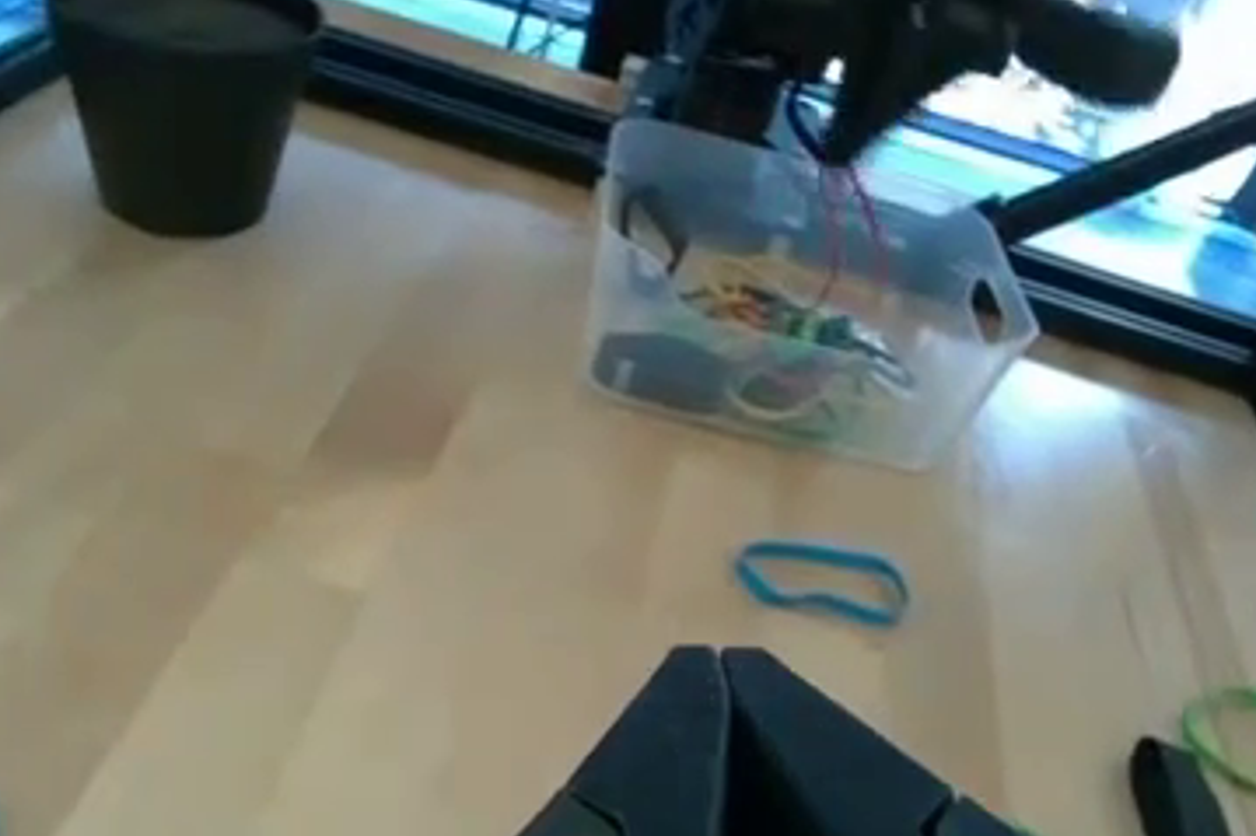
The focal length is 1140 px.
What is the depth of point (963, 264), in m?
0.575
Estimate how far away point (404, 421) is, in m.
0.479
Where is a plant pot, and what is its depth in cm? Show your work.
Position in the image: (183, 54)
Edge pixels: (66, 73), (293, 118)
Apparent size = √((293 - 66)² + (118 - 73)²) = 231 px
True size ≈ 9.7 cm
Depth = focal length × true size / apparent size = 1140 × 9.7 / 231 = 47.9 cm
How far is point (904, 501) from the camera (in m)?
0.522
